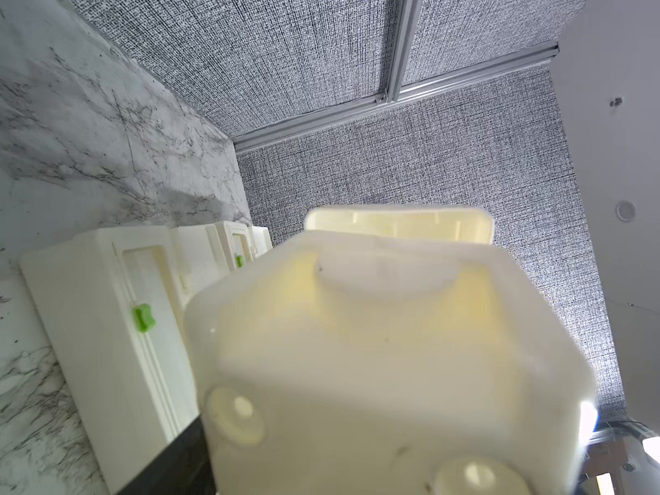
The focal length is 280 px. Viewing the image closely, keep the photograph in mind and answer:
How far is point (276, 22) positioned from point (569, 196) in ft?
2.759

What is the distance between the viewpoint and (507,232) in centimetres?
76.3

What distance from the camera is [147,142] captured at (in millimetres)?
426

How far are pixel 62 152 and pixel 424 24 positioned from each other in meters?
0.634

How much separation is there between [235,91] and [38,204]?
45.6 cm

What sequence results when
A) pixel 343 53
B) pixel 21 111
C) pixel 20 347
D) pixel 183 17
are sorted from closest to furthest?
pixel 20 347, pixel 21 111, pixel 183 17, pixel 343 53

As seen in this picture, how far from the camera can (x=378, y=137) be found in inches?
31.33

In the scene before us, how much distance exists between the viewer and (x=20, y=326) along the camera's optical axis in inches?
9.10

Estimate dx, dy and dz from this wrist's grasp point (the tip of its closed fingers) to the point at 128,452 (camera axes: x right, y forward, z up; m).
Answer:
(-0.184, 0.158, -0.118)

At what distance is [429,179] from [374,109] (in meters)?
0.244

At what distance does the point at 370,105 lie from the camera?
2.565 ft

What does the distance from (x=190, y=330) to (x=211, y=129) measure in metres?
0.683

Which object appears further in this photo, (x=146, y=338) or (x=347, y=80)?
(x=347, y=80)

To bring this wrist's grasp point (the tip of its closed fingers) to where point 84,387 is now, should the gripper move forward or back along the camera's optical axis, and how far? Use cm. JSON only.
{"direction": "forward", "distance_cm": 15.3}

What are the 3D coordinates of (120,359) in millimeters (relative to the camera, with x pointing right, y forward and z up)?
(-175, 240, -88)

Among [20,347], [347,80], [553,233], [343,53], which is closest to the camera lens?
[20,347]

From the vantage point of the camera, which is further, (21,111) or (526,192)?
(526,192)

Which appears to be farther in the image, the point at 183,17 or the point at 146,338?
the point at 183,17

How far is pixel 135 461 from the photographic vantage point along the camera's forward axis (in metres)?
0.253

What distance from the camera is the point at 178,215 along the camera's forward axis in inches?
18.04

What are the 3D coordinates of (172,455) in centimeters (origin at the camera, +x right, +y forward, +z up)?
(-3.8, 6.9, -4.8)

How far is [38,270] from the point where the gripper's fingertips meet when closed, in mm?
285

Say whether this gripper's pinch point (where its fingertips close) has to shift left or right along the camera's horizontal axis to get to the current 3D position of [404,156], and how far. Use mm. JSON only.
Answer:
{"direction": "right", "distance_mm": 213}

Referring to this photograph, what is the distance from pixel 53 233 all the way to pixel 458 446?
1.167ft

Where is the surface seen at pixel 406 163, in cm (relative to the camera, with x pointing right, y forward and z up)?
(22.2, 79.0, 22.5)

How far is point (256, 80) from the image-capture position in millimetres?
599

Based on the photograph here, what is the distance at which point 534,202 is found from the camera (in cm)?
75.6
